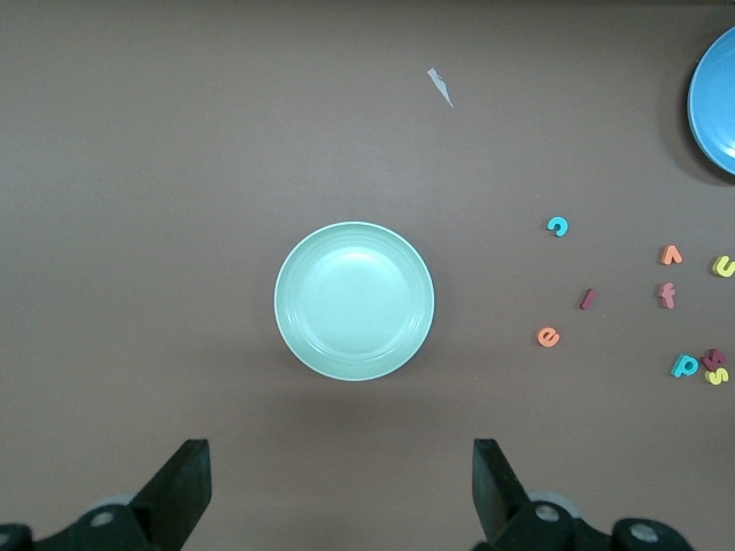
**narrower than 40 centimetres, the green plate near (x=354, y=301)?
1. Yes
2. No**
1

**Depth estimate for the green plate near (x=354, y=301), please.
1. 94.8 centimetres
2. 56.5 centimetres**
2

